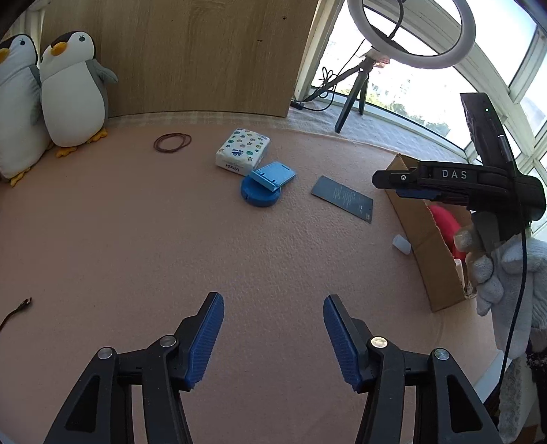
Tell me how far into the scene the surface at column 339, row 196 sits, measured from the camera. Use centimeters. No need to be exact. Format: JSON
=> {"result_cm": 32}
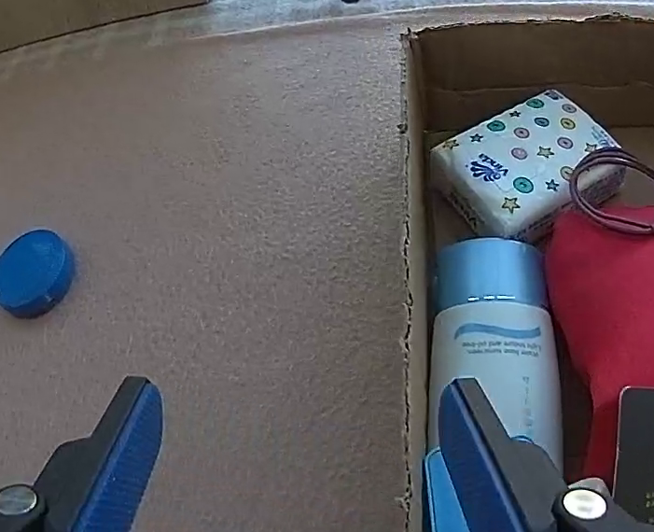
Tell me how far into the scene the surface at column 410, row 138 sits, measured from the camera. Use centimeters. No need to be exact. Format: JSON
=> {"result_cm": 21}
